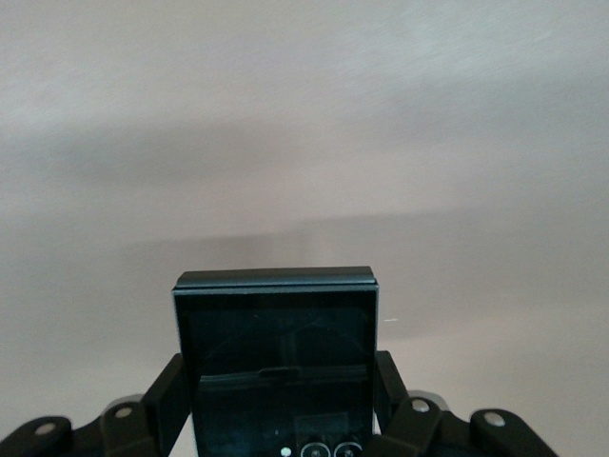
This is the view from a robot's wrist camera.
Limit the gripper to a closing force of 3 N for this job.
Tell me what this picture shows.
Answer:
A dark, glossy rectangular object sits between two black jointed arms in front of a plain, pale grey surface.
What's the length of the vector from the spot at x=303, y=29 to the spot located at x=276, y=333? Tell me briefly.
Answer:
Approximately 0.143 m.
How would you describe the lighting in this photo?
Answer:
Dim, with soft shadows
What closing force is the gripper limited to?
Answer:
3 N
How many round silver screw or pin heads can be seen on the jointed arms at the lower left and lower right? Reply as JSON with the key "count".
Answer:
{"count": 4}
